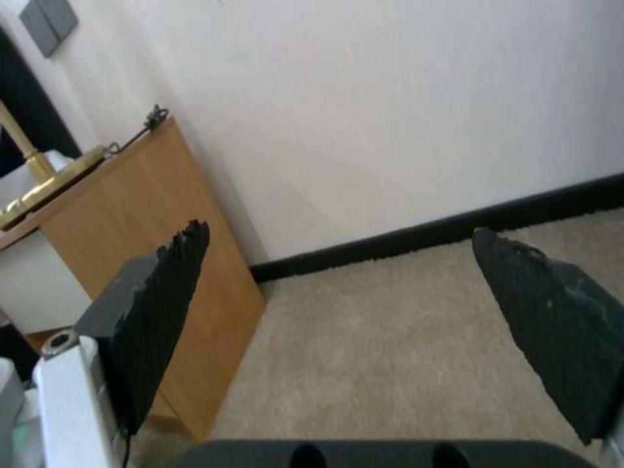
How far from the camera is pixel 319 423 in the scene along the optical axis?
1.861ft

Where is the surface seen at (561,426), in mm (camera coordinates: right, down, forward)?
(316, 182, 401)

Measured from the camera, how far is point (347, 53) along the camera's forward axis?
59.7 centimetres

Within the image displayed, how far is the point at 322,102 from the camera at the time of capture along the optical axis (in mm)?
659

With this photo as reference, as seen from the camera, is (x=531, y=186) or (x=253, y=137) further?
(x=253, y=137)

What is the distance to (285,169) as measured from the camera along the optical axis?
77.1 centimetres

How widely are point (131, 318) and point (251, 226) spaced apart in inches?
33.08

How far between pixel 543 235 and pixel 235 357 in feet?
2.27

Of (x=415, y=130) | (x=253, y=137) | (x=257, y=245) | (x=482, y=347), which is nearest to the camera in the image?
(x=482, y=347)

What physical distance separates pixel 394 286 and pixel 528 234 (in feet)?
0.89

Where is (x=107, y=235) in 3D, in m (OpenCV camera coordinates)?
(-0.369, 0.000, 0.568)

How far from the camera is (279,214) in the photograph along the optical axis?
0.85 m

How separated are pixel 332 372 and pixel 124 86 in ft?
2.48

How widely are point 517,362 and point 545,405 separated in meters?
0.06

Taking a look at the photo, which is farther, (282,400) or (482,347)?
(282,400)

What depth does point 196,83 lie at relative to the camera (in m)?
0.74

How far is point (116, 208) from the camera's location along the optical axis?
589mm

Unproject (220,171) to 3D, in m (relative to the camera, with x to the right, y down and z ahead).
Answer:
(-0.248, -0.128, 0.850)

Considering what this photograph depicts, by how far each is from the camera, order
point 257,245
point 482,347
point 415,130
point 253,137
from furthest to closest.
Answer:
point 257,245 > point 253,137 > point 415,130 > point 482,347

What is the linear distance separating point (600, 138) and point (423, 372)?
0.42 meters

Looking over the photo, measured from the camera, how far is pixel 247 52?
662 millimetres

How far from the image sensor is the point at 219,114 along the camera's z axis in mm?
762

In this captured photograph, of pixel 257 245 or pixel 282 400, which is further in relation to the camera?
pixel 257 245
